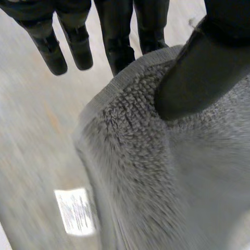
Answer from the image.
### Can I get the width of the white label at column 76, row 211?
7.8 centimeters.

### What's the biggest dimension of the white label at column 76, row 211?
12.2 centimeters.

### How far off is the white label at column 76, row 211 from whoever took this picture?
53.1 centimeters.

